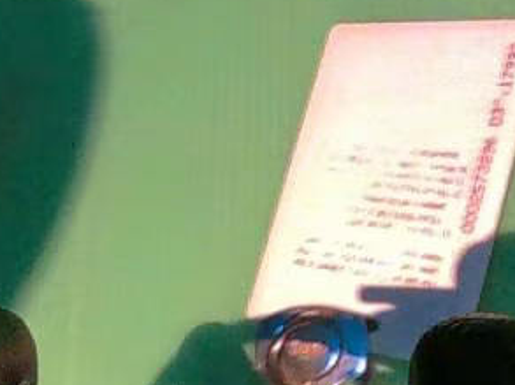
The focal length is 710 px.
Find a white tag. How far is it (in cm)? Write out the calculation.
Location: (401, 162)
Opposite edges: (360, 313), (440, 21)
Size in pixels = √((440 - 360)² + (313 - 21)²) = 303 px
Physical size ≈ 7.4 cm
Depth = focal length · physical size / size in pixels = 710 · 7.4 / 303 = 17.3 cm
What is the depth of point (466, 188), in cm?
16.1
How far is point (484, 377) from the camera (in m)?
0.089
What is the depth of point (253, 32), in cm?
19.7
